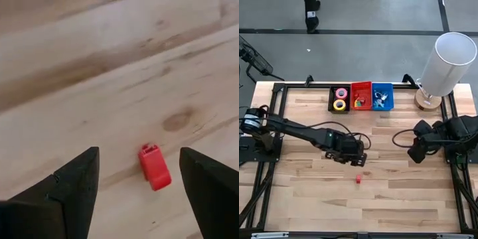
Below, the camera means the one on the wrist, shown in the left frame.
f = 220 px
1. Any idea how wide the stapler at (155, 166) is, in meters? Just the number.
0.021
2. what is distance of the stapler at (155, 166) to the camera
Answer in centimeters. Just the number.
18.3
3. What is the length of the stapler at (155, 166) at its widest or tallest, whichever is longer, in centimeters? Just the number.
4.1
